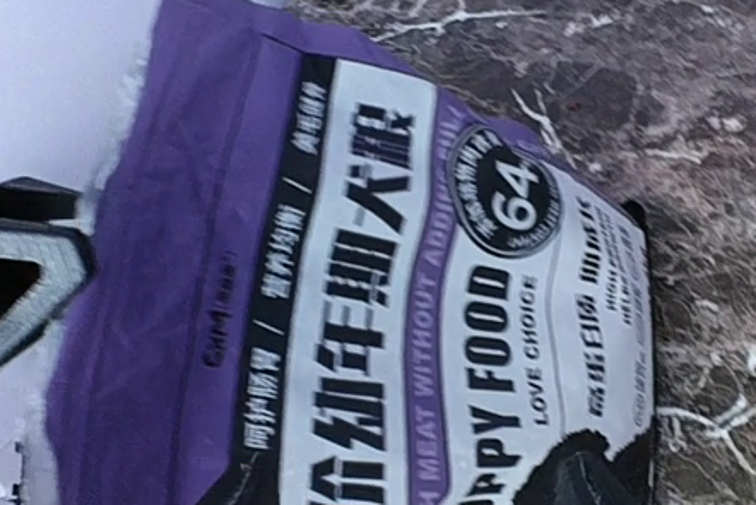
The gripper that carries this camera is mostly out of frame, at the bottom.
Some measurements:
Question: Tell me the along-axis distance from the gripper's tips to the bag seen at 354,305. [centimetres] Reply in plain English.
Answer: Looking down the gripper's axis, the fingertips are behind the bag seen at 354,305 by 11.1cm.

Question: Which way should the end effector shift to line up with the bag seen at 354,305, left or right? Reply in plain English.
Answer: Horizontally, the bag seen at 354,305 is offset from the gripper to the left.

